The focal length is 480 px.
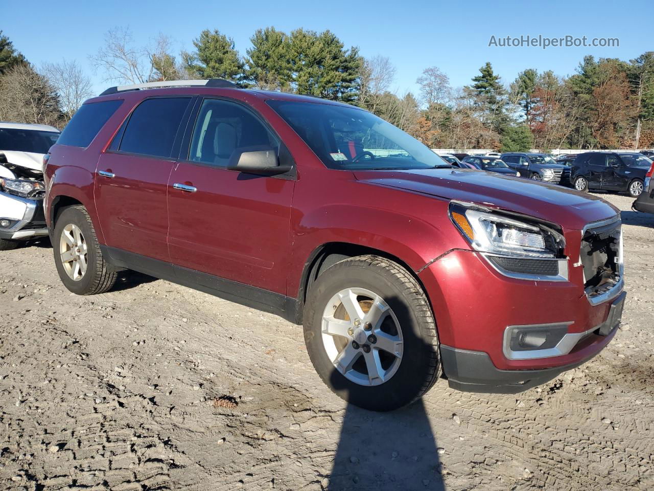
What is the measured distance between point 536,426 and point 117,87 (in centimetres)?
459

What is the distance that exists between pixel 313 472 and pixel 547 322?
1330 mm

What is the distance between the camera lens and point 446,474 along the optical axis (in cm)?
227

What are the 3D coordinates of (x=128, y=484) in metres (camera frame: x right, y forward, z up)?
(-0.88, 2.15, -1.06)

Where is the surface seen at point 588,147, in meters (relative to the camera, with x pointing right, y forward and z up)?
(32.32, 59.69, 12.16)

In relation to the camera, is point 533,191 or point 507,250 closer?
point 507,250

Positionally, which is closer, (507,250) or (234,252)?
(507,250)

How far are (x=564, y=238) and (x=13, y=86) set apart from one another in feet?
123

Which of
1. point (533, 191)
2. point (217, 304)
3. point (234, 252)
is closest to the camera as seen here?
point (533, 191)

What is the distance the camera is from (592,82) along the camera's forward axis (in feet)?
197

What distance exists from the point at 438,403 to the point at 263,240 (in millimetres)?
1490

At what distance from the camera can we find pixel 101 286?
4.67m

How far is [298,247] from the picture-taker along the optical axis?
9.77 ft

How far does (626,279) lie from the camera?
228 inches

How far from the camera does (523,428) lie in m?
2.69

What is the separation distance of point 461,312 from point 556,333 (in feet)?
1.64

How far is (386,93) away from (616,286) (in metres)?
49.6

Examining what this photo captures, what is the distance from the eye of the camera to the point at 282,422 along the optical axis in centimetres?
267

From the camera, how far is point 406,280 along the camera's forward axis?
254 centimetres

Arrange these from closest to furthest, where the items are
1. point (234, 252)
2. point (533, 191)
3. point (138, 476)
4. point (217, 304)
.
point (138, 476)
point (533, 191)
point (234, 252)
point (217, 304)

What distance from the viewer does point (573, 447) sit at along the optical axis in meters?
2.51

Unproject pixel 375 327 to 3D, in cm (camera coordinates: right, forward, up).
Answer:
(27, 268, -45)

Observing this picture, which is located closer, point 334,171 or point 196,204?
point 334,171
